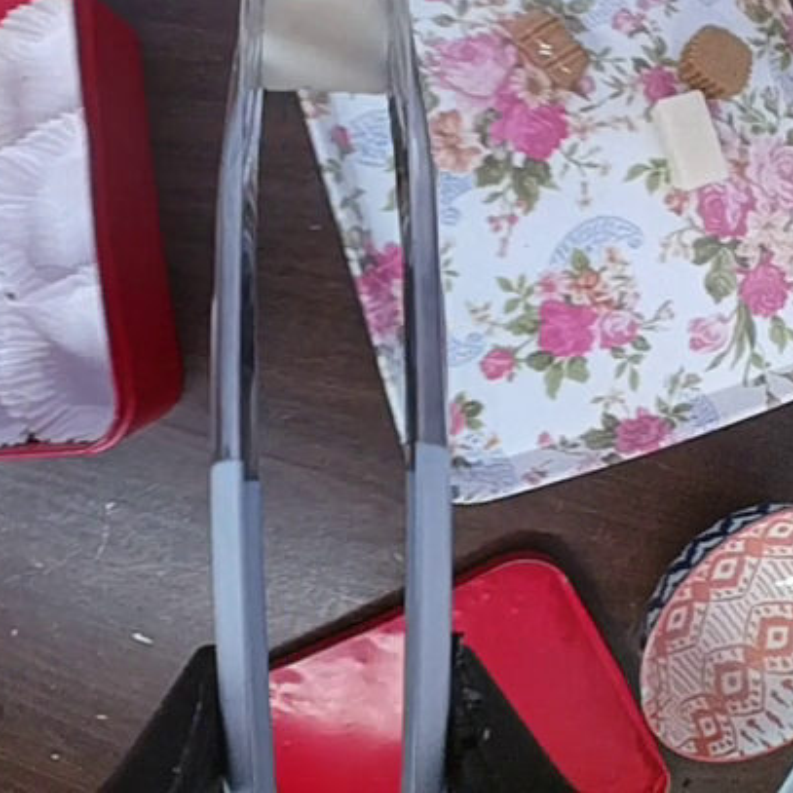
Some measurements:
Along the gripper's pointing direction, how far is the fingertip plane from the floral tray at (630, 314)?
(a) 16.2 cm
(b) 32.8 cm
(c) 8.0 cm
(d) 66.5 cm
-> (a) 16.2 cm
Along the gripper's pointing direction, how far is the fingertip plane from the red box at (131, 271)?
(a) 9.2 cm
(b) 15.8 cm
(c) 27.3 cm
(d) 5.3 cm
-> (b) 15.8 cm
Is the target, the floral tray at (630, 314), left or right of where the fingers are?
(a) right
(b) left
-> (a) right
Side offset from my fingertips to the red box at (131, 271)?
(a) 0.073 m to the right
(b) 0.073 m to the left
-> (b) 0.073 m to the left
